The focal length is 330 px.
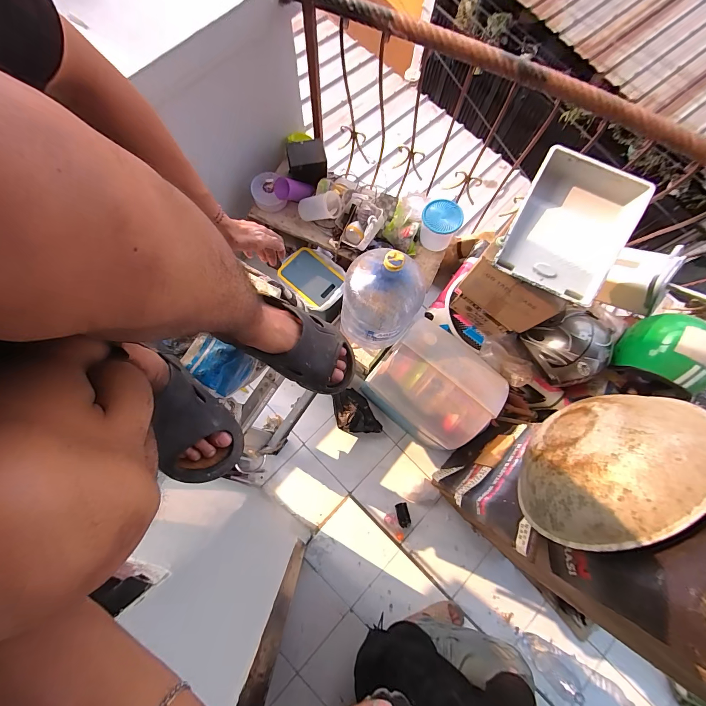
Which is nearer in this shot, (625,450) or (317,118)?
(625,450)

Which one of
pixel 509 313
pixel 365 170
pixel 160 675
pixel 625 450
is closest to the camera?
pixel 160 675

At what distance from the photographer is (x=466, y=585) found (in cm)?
139.5

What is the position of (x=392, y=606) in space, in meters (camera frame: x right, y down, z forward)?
(0.160, 1.033, 1.331)

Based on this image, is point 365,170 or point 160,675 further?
point 365,170

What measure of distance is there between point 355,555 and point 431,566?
0.328 meters

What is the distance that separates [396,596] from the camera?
1.341 m

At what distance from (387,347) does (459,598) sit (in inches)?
43.18

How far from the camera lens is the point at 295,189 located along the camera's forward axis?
1253 mm

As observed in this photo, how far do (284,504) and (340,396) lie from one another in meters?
0.522

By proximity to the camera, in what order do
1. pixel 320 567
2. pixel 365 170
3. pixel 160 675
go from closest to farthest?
pixel 160 675 → pixel 320 567 → pixel 365 170

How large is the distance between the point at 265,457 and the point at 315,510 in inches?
12.49

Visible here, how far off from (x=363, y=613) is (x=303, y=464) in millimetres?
648

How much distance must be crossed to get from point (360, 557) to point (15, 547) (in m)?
1.464

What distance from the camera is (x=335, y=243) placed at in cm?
127.2

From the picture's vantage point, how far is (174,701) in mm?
233

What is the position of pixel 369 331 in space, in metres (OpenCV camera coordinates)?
(0.058, -0.075, 1.120)

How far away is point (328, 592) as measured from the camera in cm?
133.1

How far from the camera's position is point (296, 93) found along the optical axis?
1136 millimetres

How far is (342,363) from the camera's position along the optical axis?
23.72 inches

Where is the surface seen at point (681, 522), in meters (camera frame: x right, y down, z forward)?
(0.435, 0.224, 0.434)

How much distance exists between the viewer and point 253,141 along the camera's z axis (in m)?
1.307

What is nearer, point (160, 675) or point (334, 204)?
point (160, 675)
